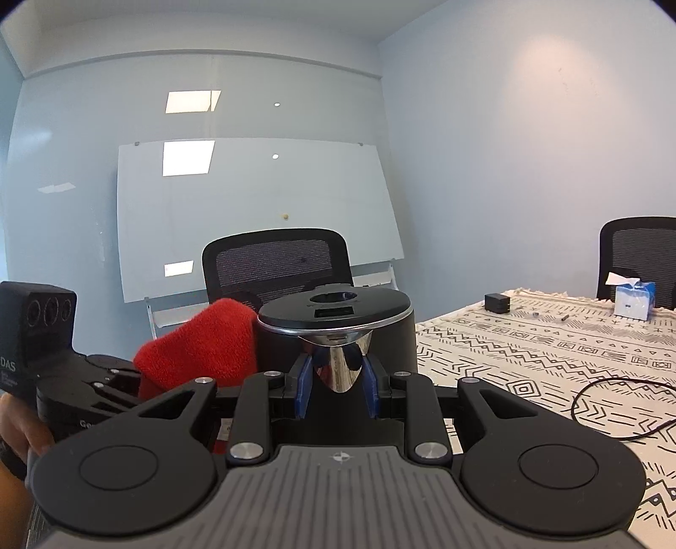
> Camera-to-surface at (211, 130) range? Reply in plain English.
Around 5.1 feet.
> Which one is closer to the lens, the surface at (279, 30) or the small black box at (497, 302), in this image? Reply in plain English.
The small black box at (497, 302) is nearer the lens.
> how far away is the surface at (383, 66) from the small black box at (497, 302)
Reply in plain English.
Close to 7.8 feet.
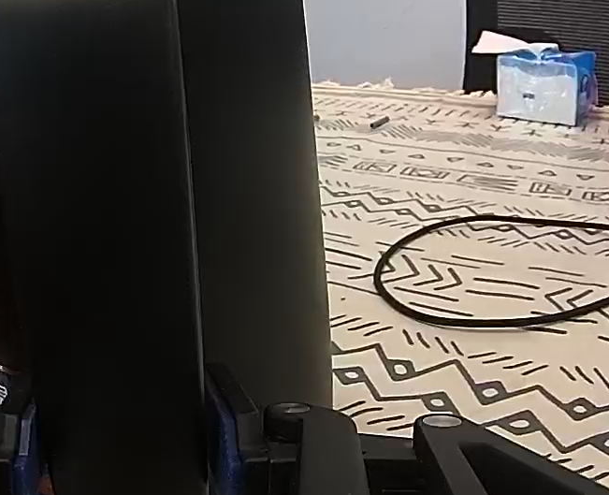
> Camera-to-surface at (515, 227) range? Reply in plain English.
Around 1.5 feet.
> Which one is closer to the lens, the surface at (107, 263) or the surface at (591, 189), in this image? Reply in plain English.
The surface at (107, 263) is nearer the lens.
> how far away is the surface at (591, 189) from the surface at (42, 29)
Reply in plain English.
Close to 1.7 feet.
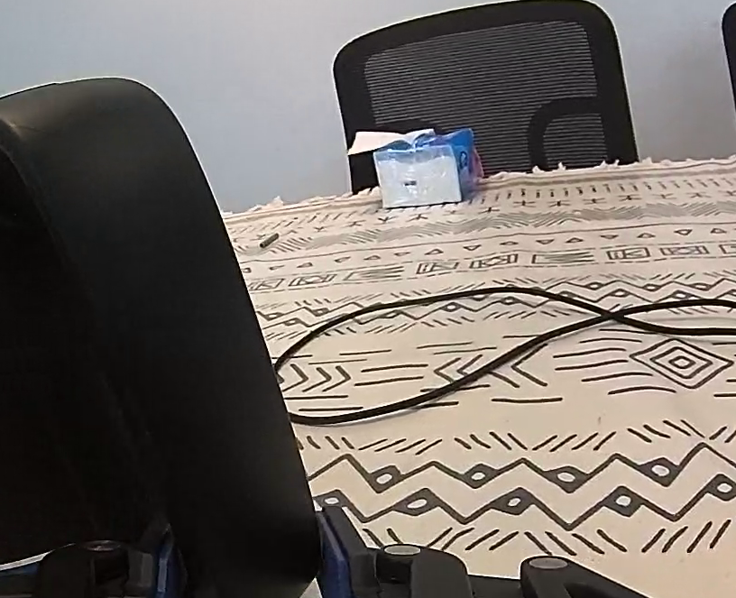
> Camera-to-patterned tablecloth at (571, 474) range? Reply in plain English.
Around 0.8 feet.
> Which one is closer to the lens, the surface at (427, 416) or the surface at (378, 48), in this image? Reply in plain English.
The surface at (427, 416) is nearer the lens.
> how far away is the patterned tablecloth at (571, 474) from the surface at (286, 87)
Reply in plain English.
Close to 4.9 feet.
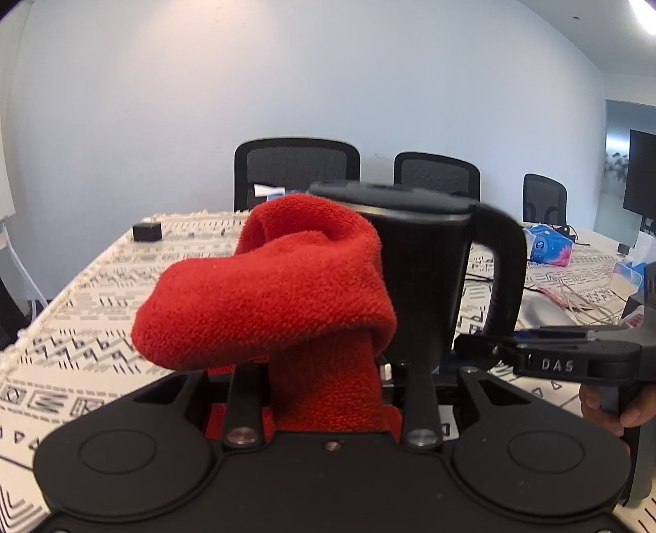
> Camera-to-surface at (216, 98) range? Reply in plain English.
Around 3.9 feet.
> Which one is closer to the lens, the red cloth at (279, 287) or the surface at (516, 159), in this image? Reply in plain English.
The red cloth at (279, 287) is nearer the lens.
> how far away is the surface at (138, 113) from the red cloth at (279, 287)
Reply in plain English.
Close to 5.4 feet.
